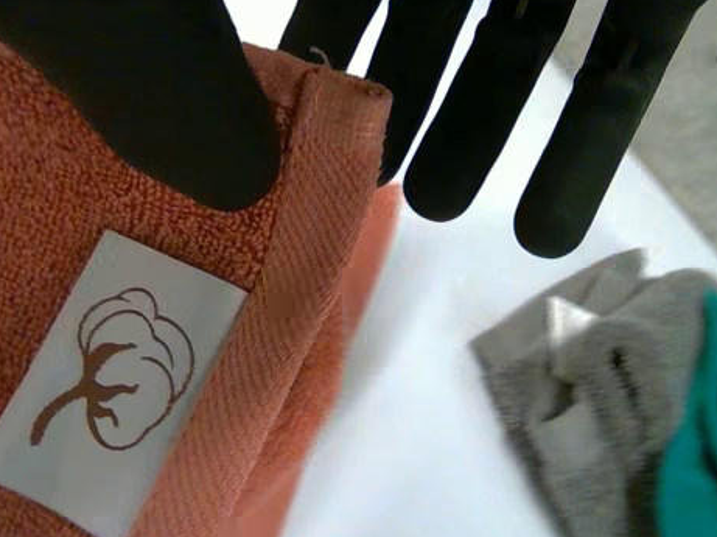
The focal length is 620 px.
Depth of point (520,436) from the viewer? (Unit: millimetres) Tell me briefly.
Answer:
About 264 mm from the camera.
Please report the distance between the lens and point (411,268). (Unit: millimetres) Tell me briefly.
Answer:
It's roughly 288 mm from the lens.
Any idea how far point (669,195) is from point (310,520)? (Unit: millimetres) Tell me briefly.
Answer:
About 531 mm.
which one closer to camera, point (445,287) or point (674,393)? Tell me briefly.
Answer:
Point (674,393) is nearer.
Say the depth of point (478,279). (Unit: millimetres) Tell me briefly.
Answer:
Maybe 316 mm.
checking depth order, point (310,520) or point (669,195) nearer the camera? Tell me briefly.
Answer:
point (310,520)
